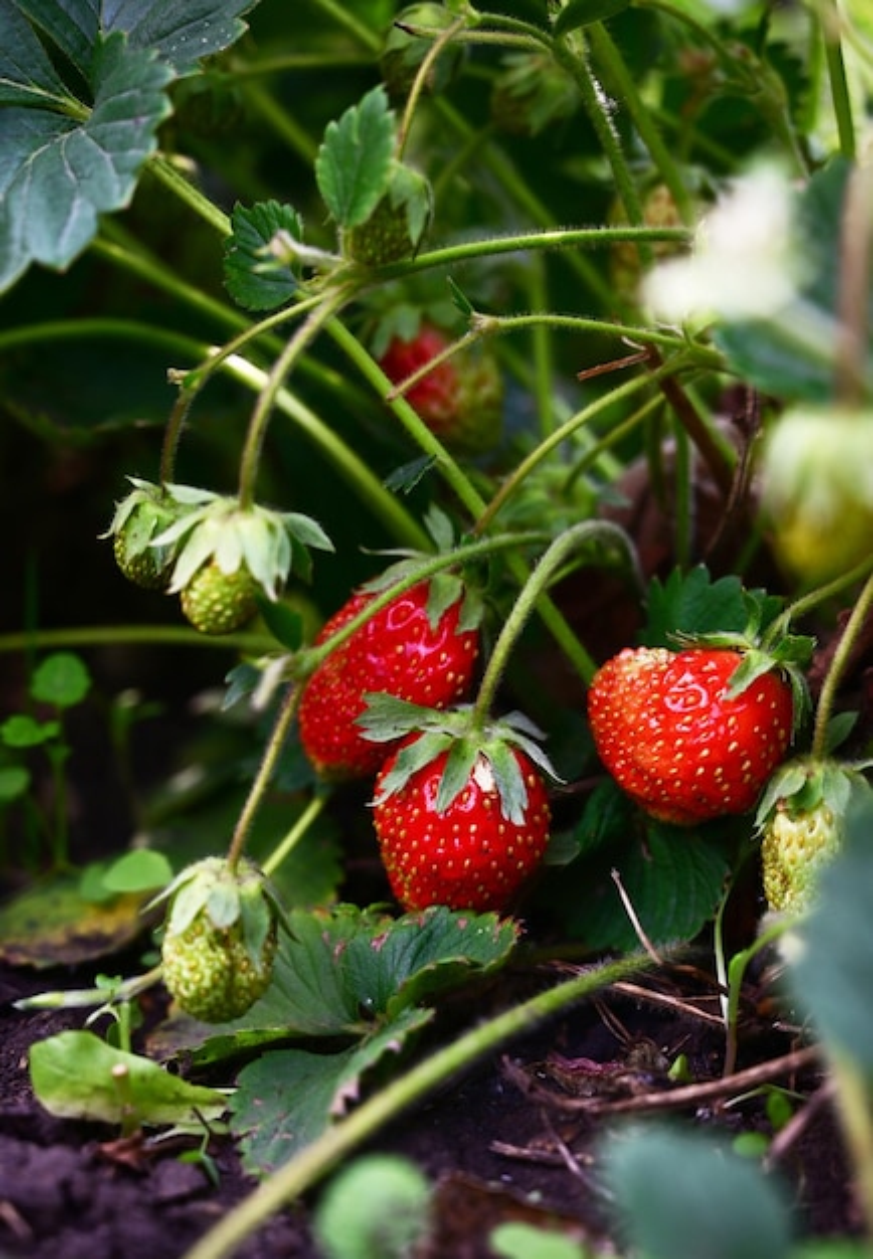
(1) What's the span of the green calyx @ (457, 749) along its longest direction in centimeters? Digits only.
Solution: 3.4
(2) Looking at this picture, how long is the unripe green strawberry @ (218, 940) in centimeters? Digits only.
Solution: 2.4
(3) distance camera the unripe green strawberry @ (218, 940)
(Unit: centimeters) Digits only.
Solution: 34.5
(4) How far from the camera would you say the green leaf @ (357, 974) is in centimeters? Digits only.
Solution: 37.8
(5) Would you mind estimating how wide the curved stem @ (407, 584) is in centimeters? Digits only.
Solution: 0.2
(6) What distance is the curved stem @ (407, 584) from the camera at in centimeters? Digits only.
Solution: 37.7
